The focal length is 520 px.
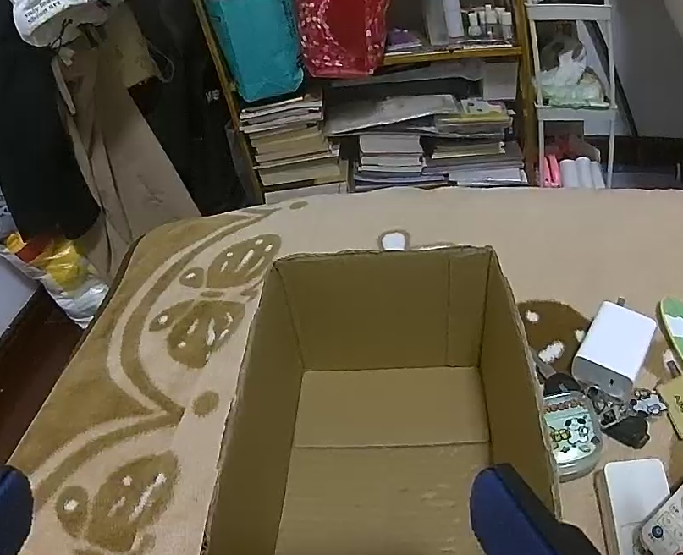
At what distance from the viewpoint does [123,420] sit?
0.411m

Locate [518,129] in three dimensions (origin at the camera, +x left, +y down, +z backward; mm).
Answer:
(-439, -361, -1190)

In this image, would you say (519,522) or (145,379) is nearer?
(519,522)

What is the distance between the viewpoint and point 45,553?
30.8cm

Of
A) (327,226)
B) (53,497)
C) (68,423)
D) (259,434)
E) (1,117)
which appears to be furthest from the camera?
(1,117)

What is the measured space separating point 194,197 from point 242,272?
74.0cm

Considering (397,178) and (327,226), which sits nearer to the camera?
(327,226)

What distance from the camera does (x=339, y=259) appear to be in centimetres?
32.9

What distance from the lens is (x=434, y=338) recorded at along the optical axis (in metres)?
0.367

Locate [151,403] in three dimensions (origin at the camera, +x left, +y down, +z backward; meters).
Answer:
(0.162, 0.108, -0.421)

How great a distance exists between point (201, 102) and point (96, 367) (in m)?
0.911

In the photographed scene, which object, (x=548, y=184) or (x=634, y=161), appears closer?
(x=548, y=184)

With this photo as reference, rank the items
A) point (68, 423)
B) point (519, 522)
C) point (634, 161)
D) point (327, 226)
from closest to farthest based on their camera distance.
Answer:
point (519, 522) < point (68, 423) < point (327, 226) < point (634, 161)

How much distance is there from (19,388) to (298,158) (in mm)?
909

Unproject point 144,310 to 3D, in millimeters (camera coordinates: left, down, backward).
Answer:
(213, 35, -538)

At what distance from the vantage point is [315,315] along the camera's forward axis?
359 millimetres

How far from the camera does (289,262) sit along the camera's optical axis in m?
0.332

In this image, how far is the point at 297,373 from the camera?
377mm

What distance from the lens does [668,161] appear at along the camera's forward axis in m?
1.346

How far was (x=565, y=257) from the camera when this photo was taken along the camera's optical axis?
1.556 feet

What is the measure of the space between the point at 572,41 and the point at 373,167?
0.607m

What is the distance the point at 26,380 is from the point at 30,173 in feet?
1.815

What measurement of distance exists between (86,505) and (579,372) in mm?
392
